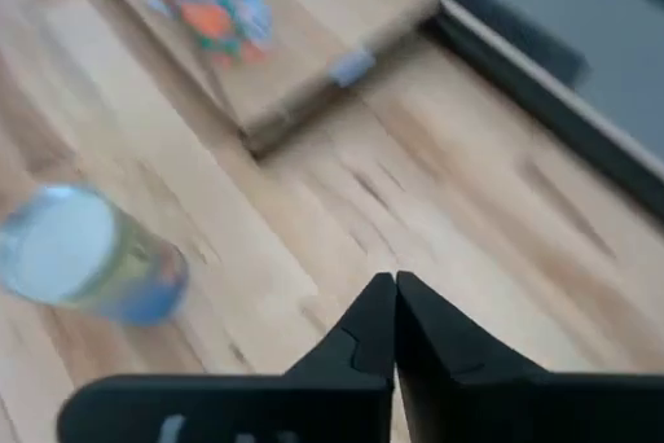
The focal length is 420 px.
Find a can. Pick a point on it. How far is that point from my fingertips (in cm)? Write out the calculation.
Where the fingertips would meet: at (393, 292), depth ≈ 10.9 cm
Can: at (80, 261), depth ≈ 22.8 cm
Forward = object depth - fingertip depth = 22.8 - 10.9 = 11.9 cm
Right of the fingertips ≈ -15.9 cm
Down from the fingertips ≈ 0.4 cm
Straight-line distance = √(forward² + right² + down²) = √(11.9² + (-15.9)² + 0.4²) = 19.9 cm
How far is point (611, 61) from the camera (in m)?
0.390
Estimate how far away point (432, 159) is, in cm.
34.5
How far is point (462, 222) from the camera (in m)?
0.324
